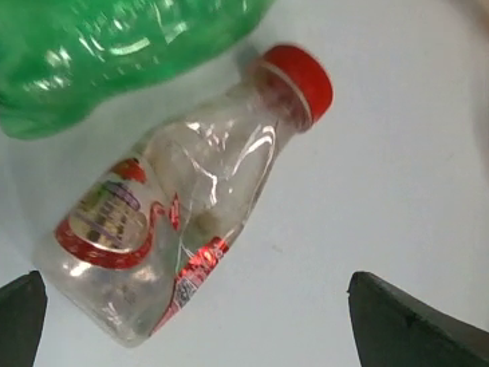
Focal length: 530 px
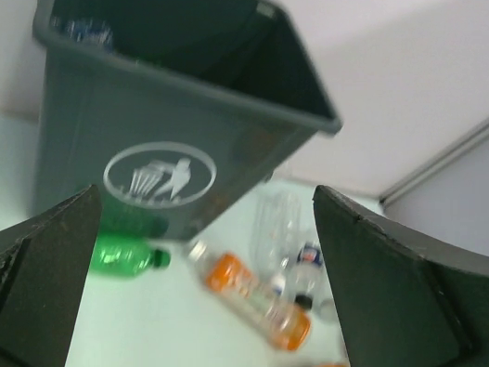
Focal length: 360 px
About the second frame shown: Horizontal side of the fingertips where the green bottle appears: left
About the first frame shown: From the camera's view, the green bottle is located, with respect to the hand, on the left.
